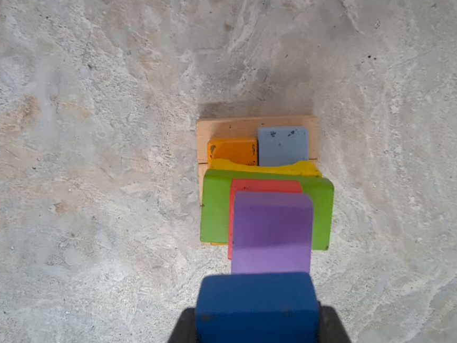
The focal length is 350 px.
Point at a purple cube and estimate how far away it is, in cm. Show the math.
Location: (274, 217)
Edge pixels: (233, 232), (312, 235)
Span in pixels = √((312 - 233)² + (235 - 232)²) = 79 px
True span ≈ 3.1 cm
Distance = focal length × true span / span in pixels = 350 × 3.1 / 79 = 13.7 cm
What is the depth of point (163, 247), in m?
0.237
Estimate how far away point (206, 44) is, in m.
0.226
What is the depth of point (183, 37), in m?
0.225
